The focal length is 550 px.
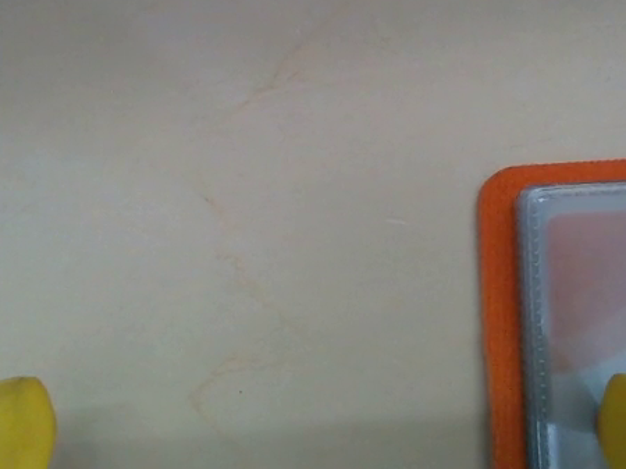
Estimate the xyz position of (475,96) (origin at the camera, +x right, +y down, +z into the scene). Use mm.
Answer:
(31, -26, 103)

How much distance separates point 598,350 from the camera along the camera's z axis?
102mm

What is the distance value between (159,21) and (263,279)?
0.06 m

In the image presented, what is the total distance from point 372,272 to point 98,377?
5.9 cm

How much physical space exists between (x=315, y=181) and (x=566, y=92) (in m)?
0.05

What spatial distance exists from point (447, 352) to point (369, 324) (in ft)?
0.05

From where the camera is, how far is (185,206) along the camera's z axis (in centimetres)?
10.9

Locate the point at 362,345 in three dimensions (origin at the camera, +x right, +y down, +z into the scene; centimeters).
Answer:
(1.0, 2.1, 10.7)

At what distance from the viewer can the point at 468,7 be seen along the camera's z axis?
103mm

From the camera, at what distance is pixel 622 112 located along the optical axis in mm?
101

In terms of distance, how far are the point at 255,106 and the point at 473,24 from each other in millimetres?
45

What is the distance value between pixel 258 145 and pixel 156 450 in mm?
64

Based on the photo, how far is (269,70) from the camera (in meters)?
0.11

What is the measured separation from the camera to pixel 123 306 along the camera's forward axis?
0.364 ft

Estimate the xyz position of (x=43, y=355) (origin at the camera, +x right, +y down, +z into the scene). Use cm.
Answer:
(-5.5, 2.5, 11.3)

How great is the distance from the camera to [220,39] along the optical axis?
10.7 cm

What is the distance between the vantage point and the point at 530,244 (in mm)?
103

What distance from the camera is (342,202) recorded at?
10.6 cm
